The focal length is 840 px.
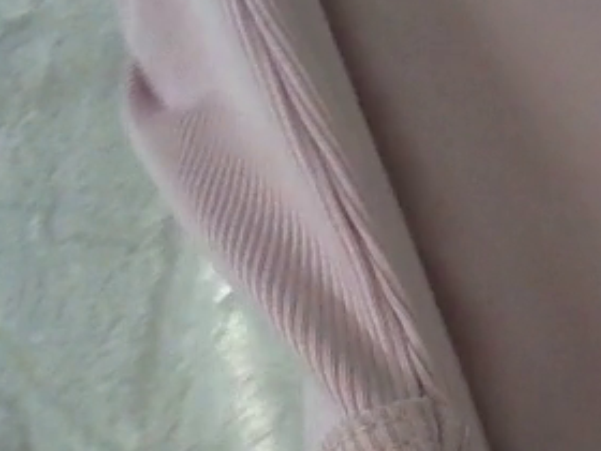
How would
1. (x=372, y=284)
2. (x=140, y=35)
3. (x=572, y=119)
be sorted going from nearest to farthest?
(x=372, y=284), (x=572, y=119), (x=140, y=35)

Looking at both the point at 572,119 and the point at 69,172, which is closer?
the point at 572,119

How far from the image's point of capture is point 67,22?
22.0 centimetres

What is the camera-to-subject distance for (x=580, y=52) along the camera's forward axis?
0.539ft

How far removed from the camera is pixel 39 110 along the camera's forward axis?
218mm

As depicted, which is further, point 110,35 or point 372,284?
point 110,35

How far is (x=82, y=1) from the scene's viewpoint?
0.220m

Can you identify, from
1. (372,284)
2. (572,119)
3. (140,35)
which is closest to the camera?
(372,284)

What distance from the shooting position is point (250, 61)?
16.0 centimetres

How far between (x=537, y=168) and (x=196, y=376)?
0.084 meters

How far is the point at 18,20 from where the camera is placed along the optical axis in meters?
0.227

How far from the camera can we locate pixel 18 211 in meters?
0.214

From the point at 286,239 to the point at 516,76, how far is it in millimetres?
59

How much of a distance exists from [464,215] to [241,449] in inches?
2.64

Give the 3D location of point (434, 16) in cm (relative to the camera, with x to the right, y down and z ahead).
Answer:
(2.9, -4.4, 17.9)

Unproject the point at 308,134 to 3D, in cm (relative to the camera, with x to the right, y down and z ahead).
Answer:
(0.2, -1.6, 15.1)

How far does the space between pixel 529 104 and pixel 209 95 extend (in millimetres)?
65

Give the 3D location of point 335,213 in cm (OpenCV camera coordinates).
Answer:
(0.6, -0.2, 14.2)

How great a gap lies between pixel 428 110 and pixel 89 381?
0.096 metres

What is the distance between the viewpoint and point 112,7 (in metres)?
0.215

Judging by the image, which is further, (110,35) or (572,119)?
(110,35)

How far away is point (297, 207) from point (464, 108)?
0.146 feet

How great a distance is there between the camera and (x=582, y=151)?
6.29 inches
